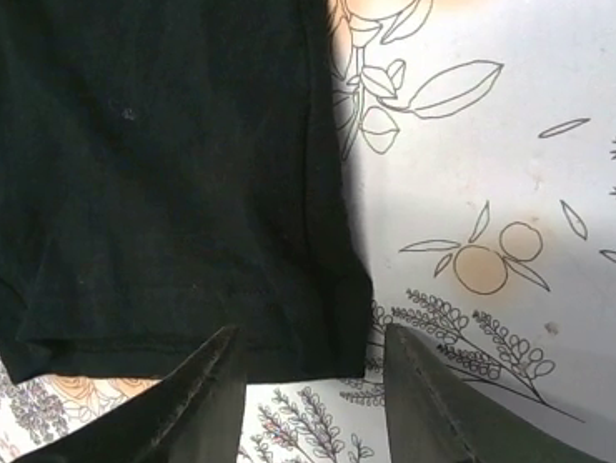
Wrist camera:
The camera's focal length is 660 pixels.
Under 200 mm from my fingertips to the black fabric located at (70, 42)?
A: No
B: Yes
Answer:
B: Yes
